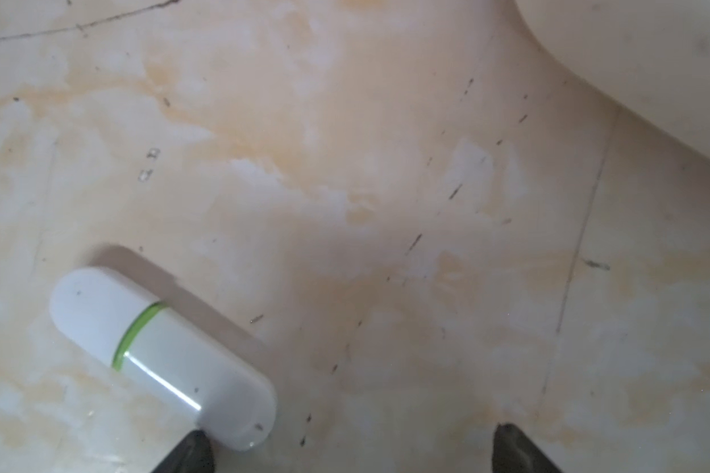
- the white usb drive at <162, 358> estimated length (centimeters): 6.3
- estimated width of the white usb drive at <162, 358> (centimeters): 1.8
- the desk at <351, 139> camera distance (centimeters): 10.3
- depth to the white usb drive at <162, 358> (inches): 3.7
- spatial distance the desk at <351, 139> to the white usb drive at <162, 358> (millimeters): 70
